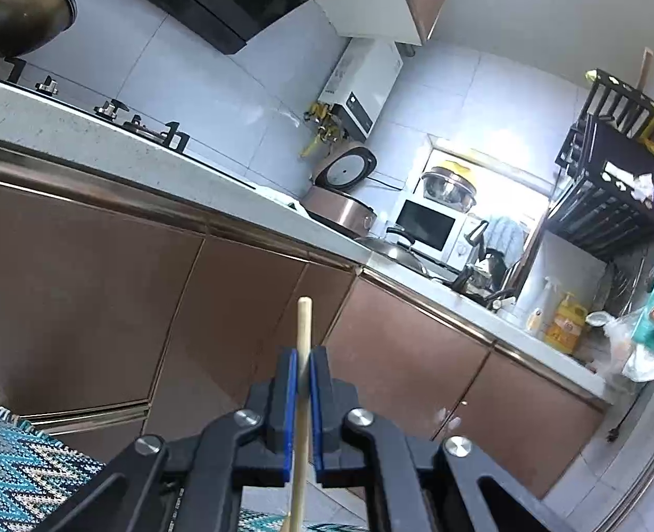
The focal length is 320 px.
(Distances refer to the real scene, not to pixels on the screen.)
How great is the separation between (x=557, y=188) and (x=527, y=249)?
38.2 cm

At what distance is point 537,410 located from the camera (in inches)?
26.64

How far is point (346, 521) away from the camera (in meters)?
0.79

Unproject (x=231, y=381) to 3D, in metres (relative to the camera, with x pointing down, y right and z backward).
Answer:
(0.250, -0.203, -0.635)

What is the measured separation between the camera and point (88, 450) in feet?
1.11

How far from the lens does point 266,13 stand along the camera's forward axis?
69.8cm

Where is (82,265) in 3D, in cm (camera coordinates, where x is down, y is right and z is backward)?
(-0.2, -26.1, -26.8)

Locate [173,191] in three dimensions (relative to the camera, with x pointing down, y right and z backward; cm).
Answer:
(-8.5, -17.3, -32.5)

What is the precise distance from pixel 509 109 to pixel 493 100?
0.10 m

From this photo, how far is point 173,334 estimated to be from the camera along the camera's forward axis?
1.425 ft

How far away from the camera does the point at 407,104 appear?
1522mm

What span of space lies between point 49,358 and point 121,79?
0.73 metres

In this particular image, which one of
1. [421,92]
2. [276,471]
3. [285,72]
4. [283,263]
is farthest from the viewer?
[421,92]

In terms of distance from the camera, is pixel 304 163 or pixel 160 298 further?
pixel 304 163

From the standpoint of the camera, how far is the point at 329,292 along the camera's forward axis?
845 millimetres

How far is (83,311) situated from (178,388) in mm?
266

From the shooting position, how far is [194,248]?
1.316 feet

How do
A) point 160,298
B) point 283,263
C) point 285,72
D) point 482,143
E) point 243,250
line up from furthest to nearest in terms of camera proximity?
point 482,143
point 285,72
point 283,263
point 243,250
point 160,298

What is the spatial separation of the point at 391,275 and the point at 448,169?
77.4 cm

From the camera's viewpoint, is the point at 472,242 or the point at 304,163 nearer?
the point at 472,242

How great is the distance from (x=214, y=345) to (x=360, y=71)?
1.24m

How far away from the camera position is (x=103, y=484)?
0.04 meters

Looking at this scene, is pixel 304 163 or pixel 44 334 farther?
pixel 304 163
